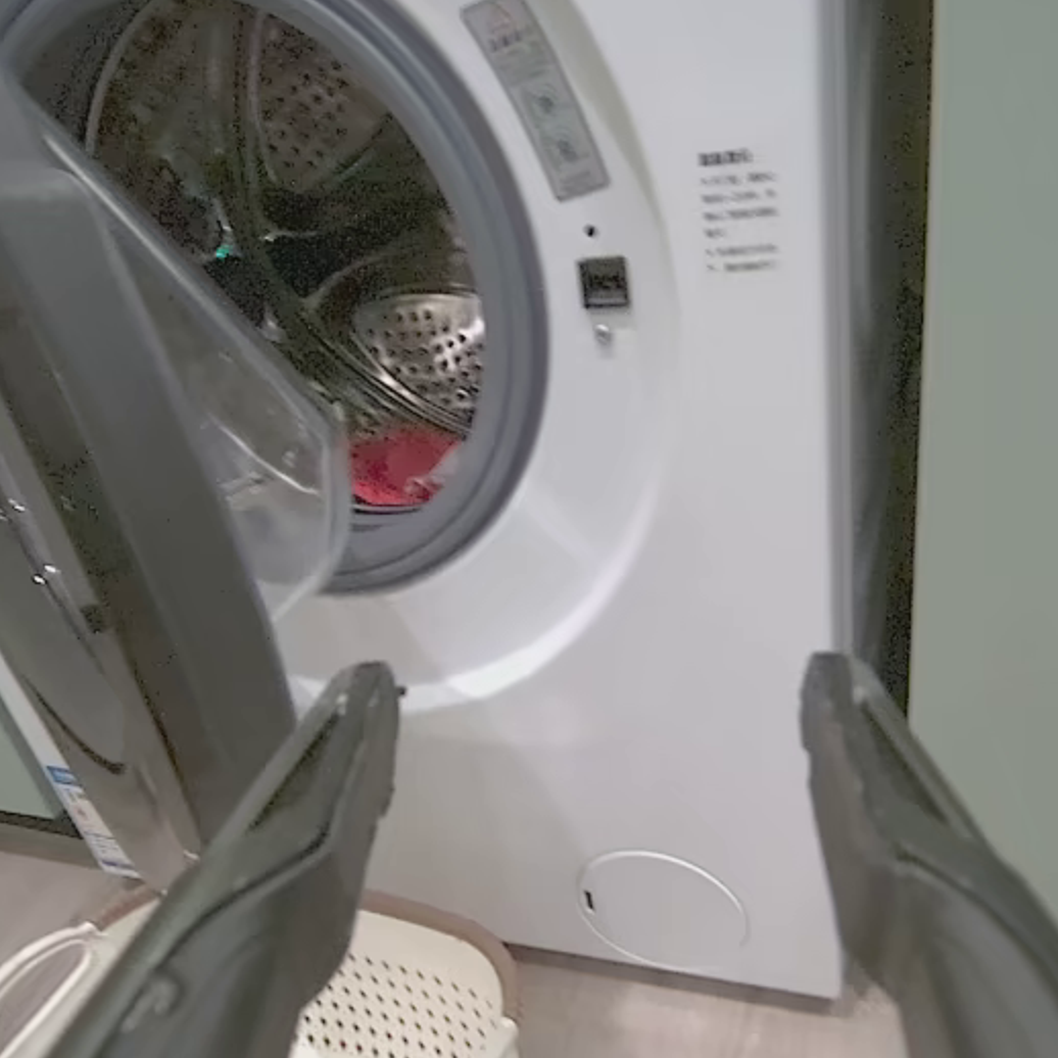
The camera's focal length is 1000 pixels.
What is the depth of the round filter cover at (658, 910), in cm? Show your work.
Real span: about 11.1 cm
Edge pixels: (578, 895), (750, 929)
Apparent span = sqrt((750 - 578)^2 + (929 - 895)^2) = 175 px
Distance = focal length * real span / apparent span = 1000 * 11.1 / 175 = 63.4 cm
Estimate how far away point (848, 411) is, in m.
0.440
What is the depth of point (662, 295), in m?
0.434
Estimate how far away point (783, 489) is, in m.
0.452
